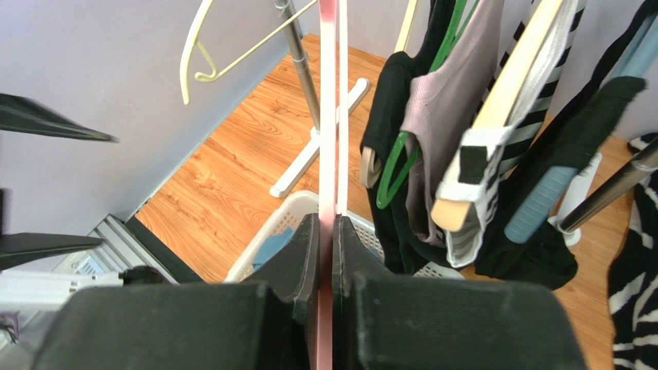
Can you tell how far the surface at <135, 126> is from the camera? A rough figure will do. Reply in plain English.
=> Looks like 77 cm.
Camera-to-surface at <66, 37> range? A rough figure will do. Reply in plain English.
=> The depth is 59 cm.
The surface at <500, 211>: less than 24 cm from camera? Reply YES or NO.
=> NO.
Guess how far the surface at <518, 230> is from the lens. A rough figure will do. Reply in plain English.
=> It's roughly 24 cm from the lens.
Determine whether the surface at <439, 257> is positioned at a distance of less than 20 cm from the camera. Reply YES or NO.
=> NO.
Find the depth of the surface at <149, 186>. A rough figure will do. Reply in plain English.
=> It's roughly 87 cm from the lens.
